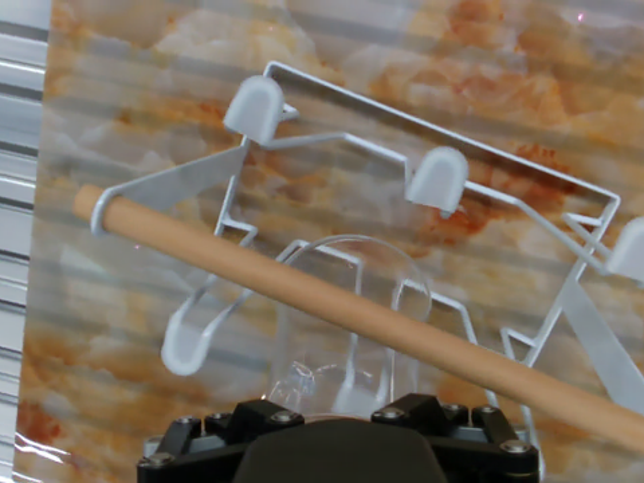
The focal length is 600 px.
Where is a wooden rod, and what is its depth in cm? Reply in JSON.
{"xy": [136, 222], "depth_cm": 22.8}
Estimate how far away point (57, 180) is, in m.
0.431
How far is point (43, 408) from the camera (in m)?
0.485
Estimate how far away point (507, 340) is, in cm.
41.8
